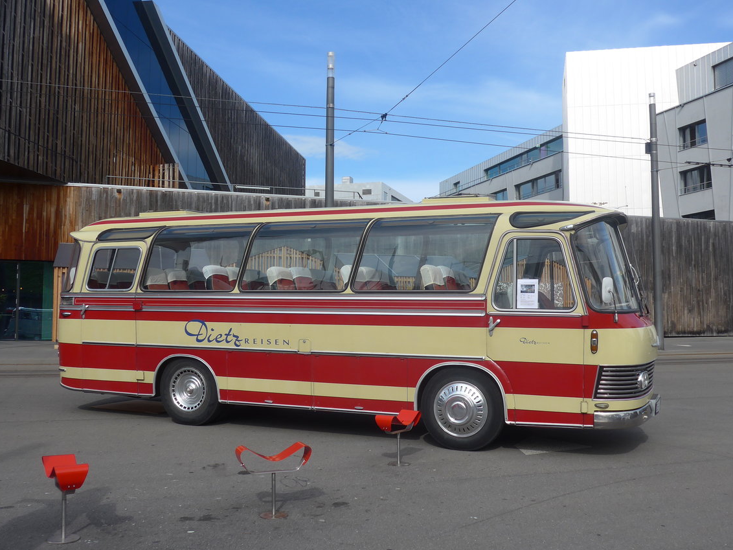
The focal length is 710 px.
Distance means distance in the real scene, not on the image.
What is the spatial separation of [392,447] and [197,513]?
9.51 ft

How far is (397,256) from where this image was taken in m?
8.36

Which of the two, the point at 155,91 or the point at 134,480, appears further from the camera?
the point at 155,91

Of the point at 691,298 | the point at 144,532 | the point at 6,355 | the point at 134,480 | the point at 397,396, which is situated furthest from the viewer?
the point at 691,298

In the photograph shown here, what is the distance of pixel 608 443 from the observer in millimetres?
8294

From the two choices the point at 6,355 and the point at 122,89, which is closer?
the point at 6,355

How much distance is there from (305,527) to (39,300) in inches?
874

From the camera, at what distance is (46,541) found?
4.96m

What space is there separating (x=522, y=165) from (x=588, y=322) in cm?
5680

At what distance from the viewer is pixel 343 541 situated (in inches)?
194

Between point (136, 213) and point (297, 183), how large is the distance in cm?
3449

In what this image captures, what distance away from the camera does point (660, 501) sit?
5.88 m

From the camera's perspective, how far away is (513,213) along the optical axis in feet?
26.0

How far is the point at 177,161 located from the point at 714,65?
33.7 metres

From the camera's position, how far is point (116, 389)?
9.94 m

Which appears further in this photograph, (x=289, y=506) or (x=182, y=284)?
(x=182, y=284)

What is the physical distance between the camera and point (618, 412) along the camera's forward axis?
7215 millimetres

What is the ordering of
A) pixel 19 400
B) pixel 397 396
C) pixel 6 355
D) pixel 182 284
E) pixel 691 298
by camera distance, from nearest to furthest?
pixel 397 396, pixel 182 284, pixel 19 400, pixel 6 355, pixel 691 298

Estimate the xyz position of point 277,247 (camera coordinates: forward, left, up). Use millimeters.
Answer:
(9155, 1144, 349)

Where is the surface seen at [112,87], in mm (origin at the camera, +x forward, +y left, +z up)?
(27721, 9875, 7272)

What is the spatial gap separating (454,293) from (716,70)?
4397cm

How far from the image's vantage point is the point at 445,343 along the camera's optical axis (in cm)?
792

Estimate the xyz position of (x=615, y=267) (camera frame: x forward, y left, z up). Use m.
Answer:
(7.75, -2.72, 0.08)
